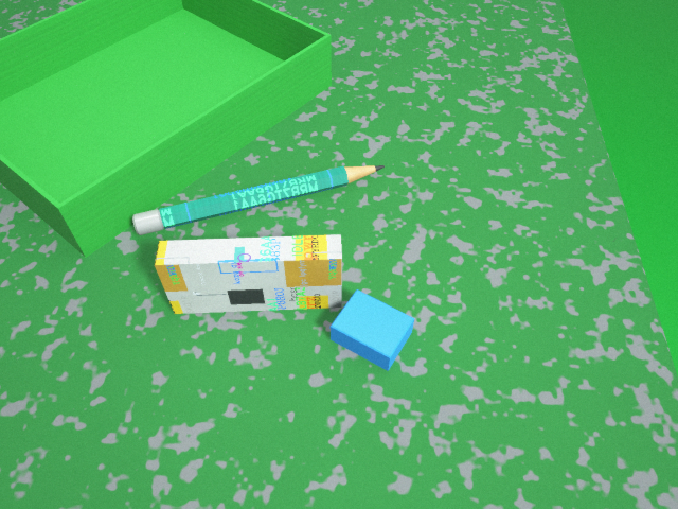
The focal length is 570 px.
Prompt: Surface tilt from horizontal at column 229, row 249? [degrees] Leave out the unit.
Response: 0

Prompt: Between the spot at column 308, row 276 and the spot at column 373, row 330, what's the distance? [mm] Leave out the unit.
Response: 35

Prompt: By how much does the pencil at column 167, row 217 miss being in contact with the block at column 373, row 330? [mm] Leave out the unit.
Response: 69

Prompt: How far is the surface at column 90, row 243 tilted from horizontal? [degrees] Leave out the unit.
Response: 90

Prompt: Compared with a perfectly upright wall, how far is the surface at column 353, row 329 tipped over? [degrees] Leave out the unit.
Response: 89

